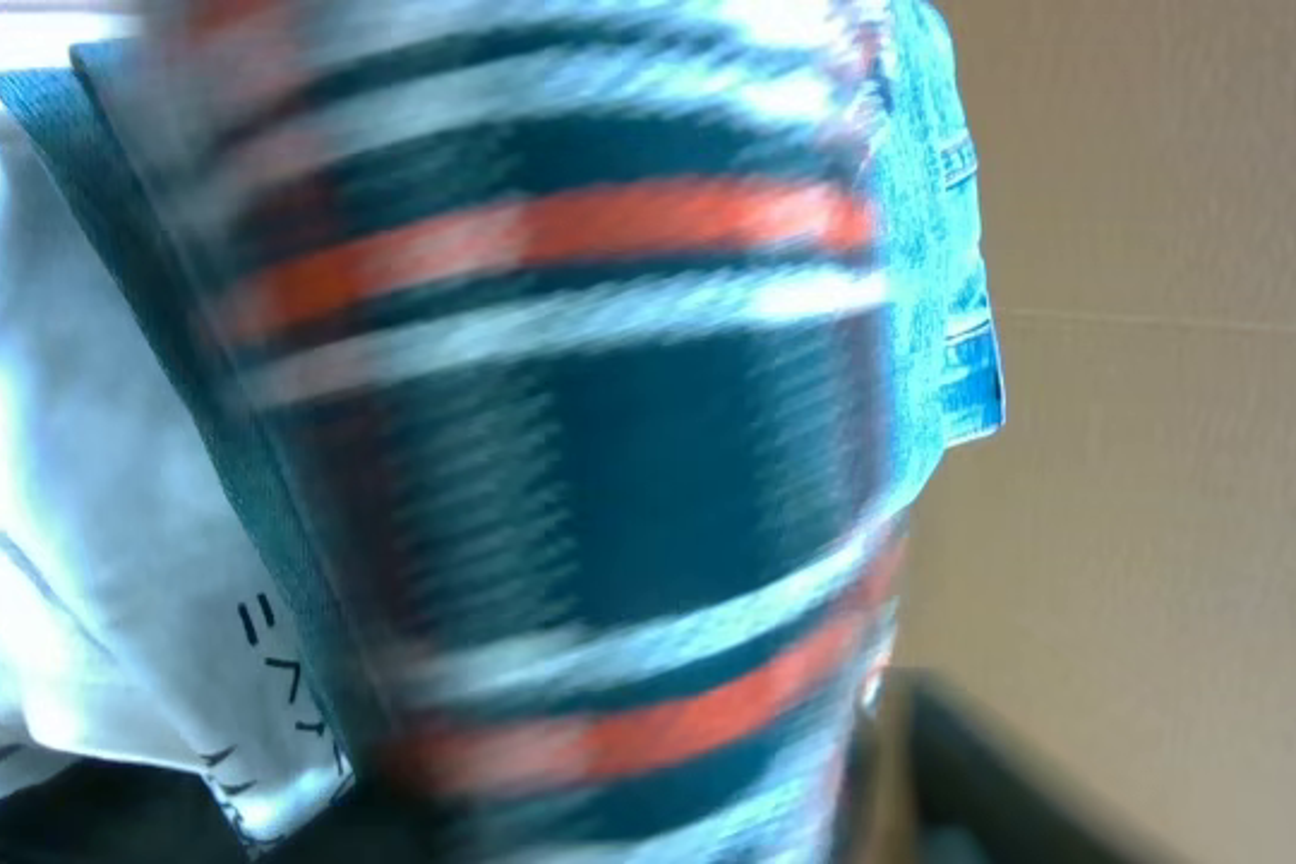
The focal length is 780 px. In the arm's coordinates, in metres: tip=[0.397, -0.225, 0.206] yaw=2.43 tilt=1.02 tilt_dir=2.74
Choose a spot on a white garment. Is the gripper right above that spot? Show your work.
White garment: at (104, 596)
Spot straight below the gripper: (202, 531)
Error right in the image ≈ -0.016 m
Error up in the image ≈ -0.010 m
Image right, in the arm's axes = (cos(yaw), sin(yaw)) = (cos(2.43), sin(2.43)) = (-0.757, 0.653)
Image up, in the arm's axes = (-sin(yaw), cos(yaw)) = (-0.653, -0.757)
Move = error right * image right + error up * image up = -0.016 * (-0.757, 0.653) + (-0.010) * (-0.653, -0.757) = (0.019, -0.003) m
Target = tip + move = (0.397, -0.225) + (0.019, -0.003) = (0.416, -0.228) m
Distance to move = sqrt(0.019^2 + (-0.003)^2) = 0.019 m
Lined up (within 0.02 m)? 0.019 < 0.02, so yes
